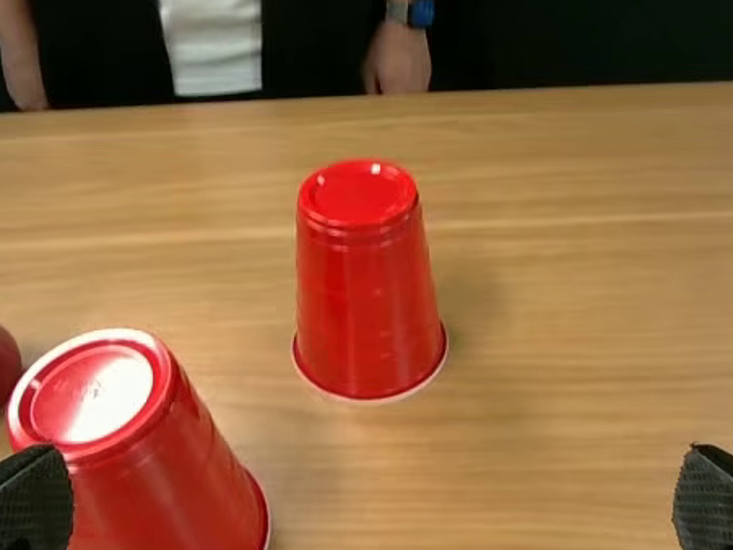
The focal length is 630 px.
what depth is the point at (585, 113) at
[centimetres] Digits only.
60.4
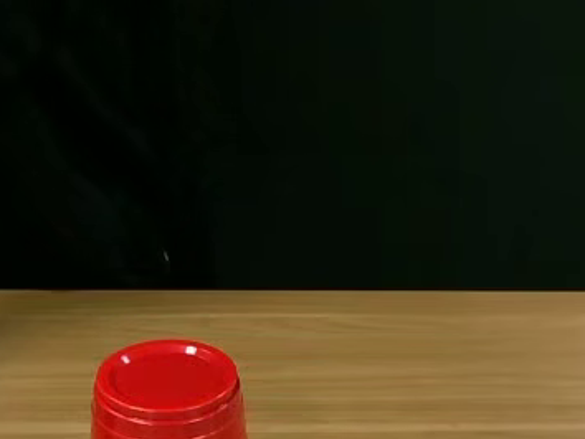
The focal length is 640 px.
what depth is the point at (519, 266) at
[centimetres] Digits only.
92.9
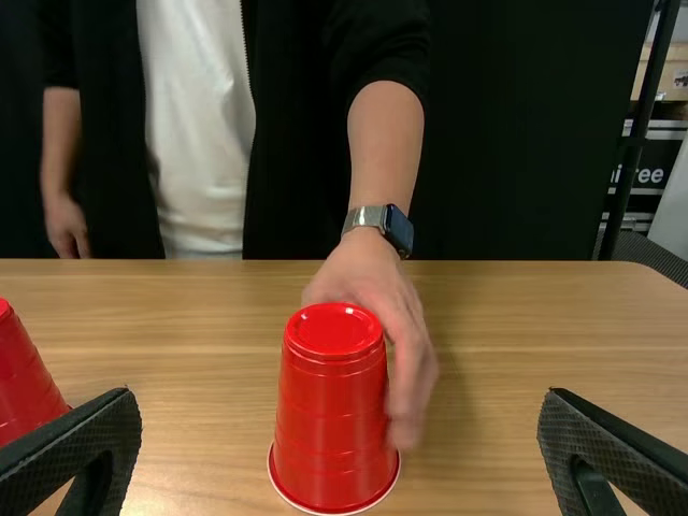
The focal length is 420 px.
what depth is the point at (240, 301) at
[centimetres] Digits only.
52.7
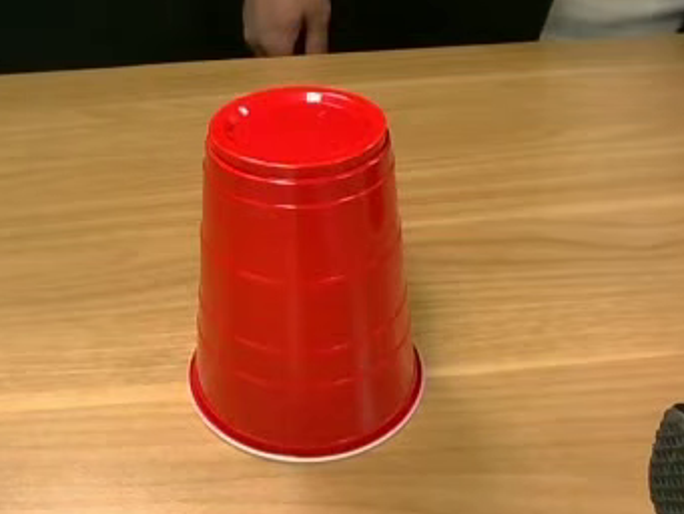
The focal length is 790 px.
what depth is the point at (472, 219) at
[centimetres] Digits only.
42.3
